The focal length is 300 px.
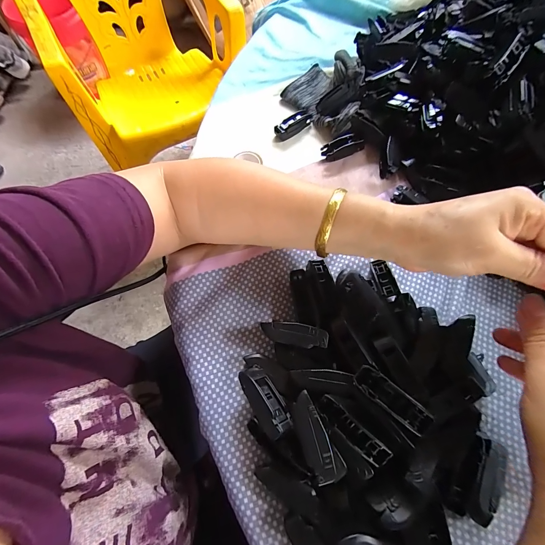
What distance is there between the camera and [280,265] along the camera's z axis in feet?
0.961

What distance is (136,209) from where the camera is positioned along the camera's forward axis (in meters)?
0.233

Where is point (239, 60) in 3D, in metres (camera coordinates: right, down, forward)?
(-0.045, -0.292, 0.410)

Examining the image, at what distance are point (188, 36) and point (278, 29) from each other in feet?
6.045

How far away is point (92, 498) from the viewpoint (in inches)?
8.16

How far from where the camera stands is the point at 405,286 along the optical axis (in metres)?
0.286

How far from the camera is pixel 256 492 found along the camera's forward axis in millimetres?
226

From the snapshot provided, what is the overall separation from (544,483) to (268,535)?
0.176m

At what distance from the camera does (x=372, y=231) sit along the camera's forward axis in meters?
0.205

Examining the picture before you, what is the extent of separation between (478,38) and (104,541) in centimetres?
52.9

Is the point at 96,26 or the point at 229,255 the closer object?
the point at 229,255

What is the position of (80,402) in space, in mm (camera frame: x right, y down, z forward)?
(-138, 93, 213)

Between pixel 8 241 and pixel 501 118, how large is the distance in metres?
0.392

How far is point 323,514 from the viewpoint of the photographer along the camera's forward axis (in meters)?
0.204

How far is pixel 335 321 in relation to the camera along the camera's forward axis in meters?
0.241

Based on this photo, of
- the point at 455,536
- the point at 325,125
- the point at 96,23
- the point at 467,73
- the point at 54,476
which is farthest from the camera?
the point at 96,23

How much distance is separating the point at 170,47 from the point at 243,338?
1283mm

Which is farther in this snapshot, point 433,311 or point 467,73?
point 467,73

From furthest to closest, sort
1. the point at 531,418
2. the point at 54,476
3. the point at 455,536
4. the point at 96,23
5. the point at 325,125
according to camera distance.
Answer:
the point at 96,23 > the point at 325,125 > the point at 455,536 > the point at 54,476 > the point at 531,418

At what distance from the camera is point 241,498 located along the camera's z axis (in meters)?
0.225

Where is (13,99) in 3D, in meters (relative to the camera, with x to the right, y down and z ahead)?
(-1.485, -0.991, 1.708)

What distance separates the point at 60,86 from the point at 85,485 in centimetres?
98.8

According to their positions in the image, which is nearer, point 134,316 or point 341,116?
point 341,116
